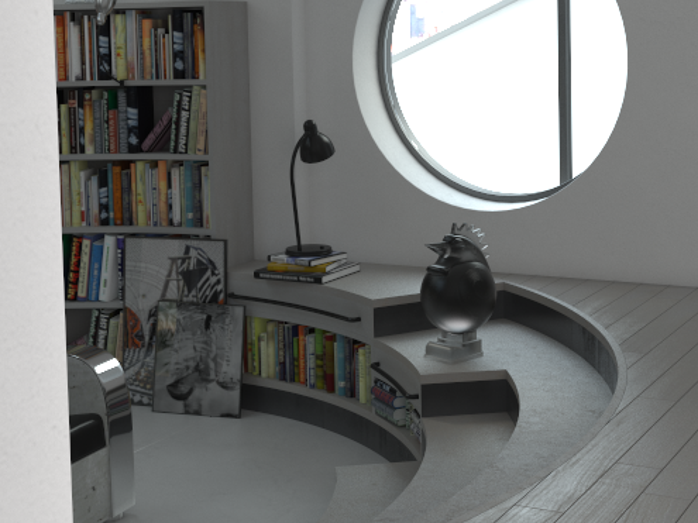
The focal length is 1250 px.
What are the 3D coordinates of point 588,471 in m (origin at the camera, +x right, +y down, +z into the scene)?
(0.64, 0.56, 3.37)

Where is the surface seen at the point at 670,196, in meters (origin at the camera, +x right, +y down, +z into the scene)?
(1.47, -0.29, 5.63)

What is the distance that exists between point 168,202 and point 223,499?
1856mm

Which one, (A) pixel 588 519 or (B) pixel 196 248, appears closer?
(A) pixel 588 519

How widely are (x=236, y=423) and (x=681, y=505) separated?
3413 mm

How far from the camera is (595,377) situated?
489 centimetres

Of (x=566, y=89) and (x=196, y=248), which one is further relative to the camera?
(x=566, y=89)

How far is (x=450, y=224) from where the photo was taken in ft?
20.4

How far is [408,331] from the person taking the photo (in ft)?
18.7

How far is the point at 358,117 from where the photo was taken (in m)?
6.39

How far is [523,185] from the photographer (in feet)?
85.8

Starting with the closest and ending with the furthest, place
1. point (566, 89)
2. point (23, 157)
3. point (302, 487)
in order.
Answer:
point (23, 157), point (302, 487), point (566, 89)

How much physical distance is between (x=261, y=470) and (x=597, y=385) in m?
1.59

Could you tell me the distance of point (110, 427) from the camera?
4.95 metres

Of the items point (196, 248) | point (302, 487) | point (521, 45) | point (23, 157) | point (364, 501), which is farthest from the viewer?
point (521, 45)

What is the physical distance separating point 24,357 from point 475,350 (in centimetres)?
405

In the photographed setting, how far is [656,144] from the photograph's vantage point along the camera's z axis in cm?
562

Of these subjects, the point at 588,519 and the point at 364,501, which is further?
the point at 364,501

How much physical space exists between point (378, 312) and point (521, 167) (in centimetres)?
2090

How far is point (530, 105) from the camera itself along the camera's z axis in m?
26.0

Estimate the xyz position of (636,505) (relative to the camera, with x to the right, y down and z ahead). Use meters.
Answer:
(0.71, 0.60, 3.13)

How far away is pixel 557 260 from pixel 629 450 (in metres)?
2.51

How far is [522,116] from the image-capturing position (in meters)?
26.0
